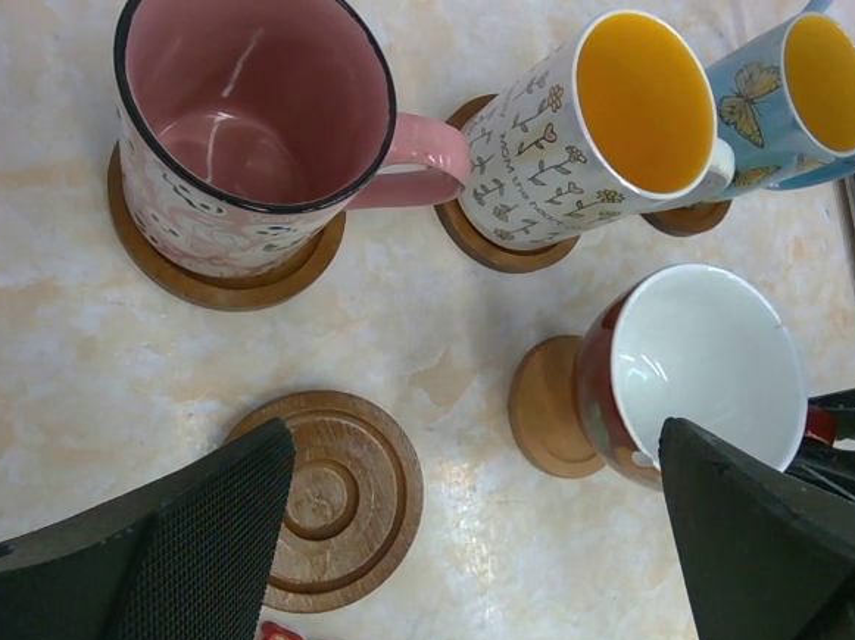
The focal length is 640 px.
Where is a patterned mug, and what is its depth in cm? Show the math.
Location: (576, 116)
Endpoints: (556, 48), (609, 221)
Apparent span = √((609 - 556)² + (221 - 48)²) = 181 px
Actual span ≈ 8.1 cm
Depth = focal length · actual span / apparent span = 640 · 8.1 / 181 = 28.6 cm
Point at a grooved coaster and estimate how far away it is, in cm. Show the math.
Location: (353, 499)
Endpoints: (310, 391), (357, 600)
Apparent span = √((357 - 310)² + (600 - 391)²) = 214 px
Actual span ≈ 10.8 cm
Depth = focal length · actual span / apparent span = 640 · 10.8 / 214 = 32.3 cm
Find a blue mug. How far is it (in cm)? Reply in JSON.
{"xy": [817, 139], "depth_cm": 34.7}
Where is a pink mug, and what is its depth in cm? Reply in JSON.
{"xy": [268, 128], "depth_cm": 30.6}
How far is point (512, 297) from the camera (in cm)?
39.2
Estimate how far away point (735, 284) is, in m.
0.314
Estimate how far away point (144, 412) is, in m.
0.291
